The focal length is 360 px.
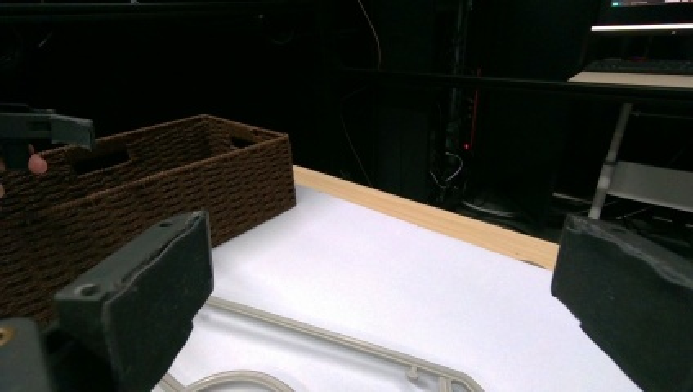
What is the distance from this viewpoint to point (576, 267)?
77 millimetres

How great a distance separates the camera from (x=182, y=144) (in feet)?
2.20

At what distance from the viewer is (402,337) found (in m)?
0.33

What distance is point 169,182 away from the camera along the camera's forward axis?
0.42 meters

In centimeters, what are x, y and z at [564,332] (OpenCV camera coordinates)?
(20.2, 12.5, 32.4)

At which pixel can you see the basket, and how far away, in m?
[164,178], 0.415 m

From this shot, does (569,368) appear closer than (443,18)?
Yes

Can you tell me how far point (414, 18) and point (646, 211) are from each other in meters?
1.42

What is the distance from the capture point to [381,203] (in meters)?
0.62

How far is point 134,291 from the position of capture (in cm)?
6.4

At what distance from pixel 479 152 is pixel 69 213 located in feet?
5.44

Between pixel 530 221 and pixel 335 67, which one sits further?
pixel 530 221

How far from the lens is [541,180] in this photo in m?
1.55

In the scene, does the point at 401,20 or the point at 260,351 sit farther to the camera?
the point at 401,20

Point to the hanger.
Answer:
[327,338]

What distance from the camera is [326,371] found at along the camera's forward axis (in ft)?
1.01

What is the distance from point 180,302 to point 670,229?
2123 mm

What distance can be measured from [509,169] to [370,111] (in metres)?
0.69

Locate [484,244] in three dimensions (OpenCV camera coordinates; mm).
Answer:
(194, 66, 493)
